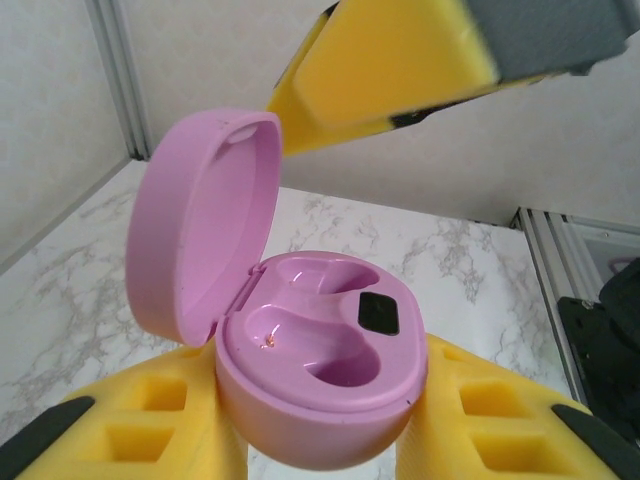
The distance from the camera to the purple charging case located at x=320, y=400 is 6.0 centimeters.
The distance from the camera to point x=387, y=110 is 8.3 centimeters.
The distance from the camera to point x=411, y=318 is 8.3 centimeters.
